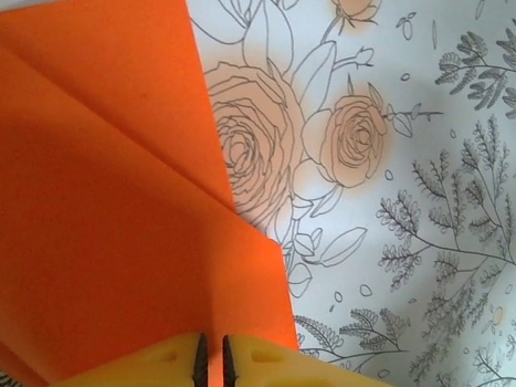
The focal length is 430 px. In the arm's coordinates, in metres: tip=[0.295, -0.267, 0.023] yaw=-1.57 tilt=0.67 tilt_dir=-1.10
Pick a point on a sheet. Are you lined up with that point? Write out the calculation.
Sheet: pixel (71, 206)
Going straight down, the gripper lands at: (213, 351)
Offset right in the picture: about -0.029 m
Offset up in the picture: about 0.036 m
Picture right, in the arm's axes = (cos(yaw), sin(yaw)) = (cos(-1.57), sin(-1.57)) = (0.001, -1.000)
Picture up, in the arm's axes = (-sin(yaw), cos(yaw)) = (1.000, 0.001)
Move = offset right * picture right + offset up * picture up = -0.029 * (0.001, -1.000) + 0.036 * (1.000, 0.001) = (0.036, 0.029) m
Target = tip + move = (0.295, -0.267) + (0.036, 0.029) = (0.331, -0.238) m
Length of the move = sqrt(0.036^2 + 0.029^2) = 0.046 m
Lined up (within 0.02 m)? 0.046 >= 0.02, so no
